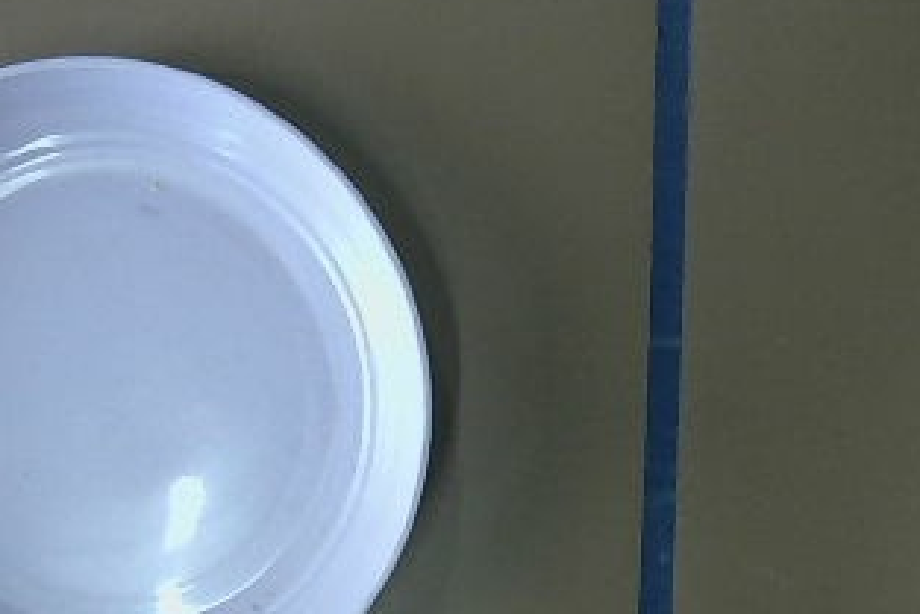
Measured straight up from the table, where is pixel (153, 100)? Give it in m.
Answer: 0.018 metres.
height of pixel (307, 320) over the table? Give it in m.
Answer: 0.000 metres.
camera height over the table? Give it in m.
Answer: 0.411 metres.
